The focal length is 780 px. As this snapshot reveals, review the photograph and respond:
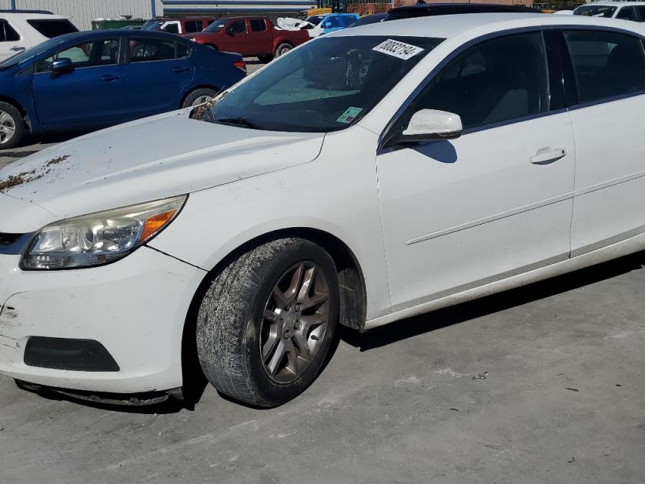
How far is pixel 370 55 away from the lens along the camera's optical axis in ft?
13.5

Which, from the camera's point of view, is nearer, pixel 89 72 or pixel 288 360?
pixel 288 360

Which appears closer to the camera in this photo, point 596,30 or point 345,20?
point 596,30

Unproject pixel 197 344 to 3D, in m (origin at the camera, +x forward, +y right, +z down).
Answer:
(3.31, -0.52, 0.43)

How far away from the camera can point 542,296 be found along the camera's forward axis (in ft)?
15.4

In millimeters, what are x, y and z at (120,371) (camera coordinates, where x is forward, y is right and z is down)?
(3170, -801, 513)

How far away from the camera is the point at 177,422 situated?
3.47 metres

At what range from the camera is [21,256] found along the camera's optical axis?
3174mm

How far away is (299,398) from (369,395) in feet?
1.07

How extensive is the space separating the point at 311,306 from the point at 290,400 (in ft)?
1.45

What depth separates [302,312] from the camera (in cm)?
349

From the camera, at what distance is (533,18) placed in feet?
13.9

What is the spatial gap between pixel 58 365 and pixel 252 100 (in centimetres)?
188

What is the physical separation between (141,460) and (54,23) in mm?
12793

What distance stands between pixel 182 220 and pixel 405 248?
1.06 meters

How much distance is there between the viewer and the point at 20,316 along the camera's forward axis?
3184 mm

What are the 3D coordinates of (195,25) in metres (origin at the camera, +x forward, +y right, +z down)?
(32.82, -5.30, -9.09)

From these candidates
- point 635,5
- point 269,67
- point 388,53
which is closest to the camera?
point 388,53

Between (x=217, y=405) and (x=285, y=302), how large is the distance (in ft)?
2.01

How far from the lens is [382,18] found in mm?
12830

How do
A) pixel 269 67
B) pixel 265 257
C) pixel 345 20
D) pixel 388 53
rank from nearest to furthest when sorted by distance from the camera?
pixel 265 257, pixel 388 53, pixel 269 67, pixel 345 20

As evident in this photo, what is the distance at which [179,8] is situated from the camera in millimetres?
67738

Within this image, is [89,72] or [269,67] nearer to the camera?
[269,67]
